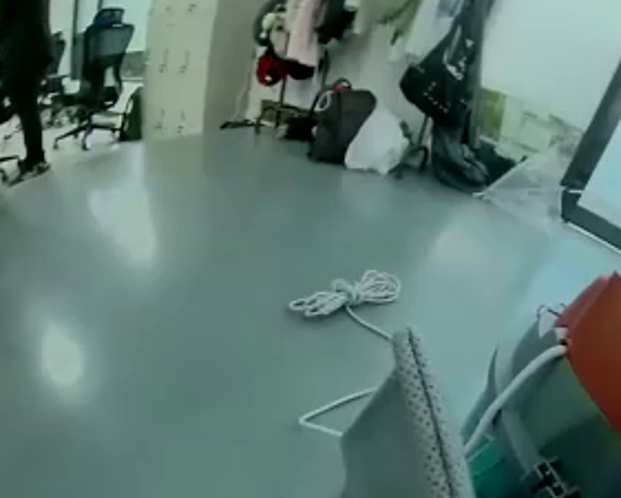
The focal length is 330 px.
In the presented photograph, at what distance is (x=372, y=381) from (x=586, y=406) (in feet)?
1.669

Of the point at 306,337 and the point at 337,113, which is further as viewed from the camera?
the point at 337,113

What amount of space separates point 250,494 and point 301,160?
5.681 ft

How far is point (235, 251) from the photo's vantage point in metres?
1.012

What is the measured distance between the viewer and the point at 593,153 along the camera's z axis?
1.842m

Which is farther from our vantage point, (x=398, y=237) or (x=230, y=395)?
(x=398, y=237)

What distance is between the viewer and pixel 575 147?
1.920 meters

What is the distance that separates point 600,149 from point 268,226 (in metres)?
2.192

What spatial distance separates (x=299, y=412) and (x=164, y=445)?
21.8 centimetres

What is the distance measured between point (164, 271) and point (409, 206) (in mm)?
1040

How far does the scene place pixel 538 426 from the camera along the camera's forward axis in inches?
5.79

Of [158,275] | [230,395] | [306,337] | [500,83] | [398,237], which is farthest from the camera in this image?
[500,83]

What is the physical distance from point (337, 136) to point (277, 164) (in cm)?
35.3

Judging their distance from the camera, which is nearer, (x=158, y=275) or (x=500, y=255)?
(x=158, y=275)

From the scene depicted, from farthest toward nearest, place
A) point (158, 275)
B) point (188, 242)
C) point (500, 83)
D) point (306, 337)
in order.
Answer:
point (500, 83) > point (188, 242) > point (158, 275) > point (306, 337)

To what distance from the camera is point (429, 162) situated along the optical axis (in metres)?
2.182

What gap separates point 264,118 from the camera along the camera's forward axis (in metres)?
2.750

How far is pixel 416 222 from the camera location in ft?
4.546

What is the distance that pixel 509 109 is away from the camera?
85.01 inches

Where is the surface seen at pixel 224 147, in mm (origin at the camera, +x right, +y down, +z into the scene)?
(-479, -555, 2042)

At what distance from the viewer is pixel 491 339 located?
738mm

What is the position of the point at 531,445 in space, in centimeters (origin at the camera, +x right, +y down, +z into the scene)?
(12.5, 11.3, 14.5)

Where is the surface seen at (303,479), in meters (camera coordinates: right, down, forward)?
(-0.034, 0.318, 0.428)
